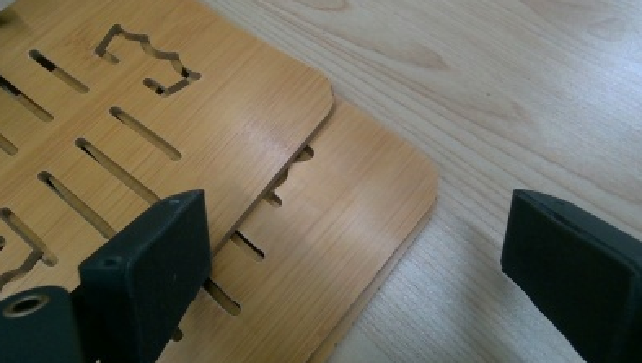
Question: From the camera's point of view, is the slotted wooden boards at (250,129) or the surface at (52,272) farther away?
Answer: the slotted wooden boards at (250,129)

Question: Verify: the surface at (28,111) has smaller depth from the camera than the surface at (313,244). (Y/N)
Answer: N

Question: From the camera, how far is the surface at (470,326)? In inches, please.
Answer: 4 inches

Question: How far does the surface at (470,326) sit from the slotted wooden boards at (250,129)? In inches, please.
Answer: 4 inches

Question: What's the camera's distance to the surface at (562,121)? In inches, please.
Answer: 5 inches

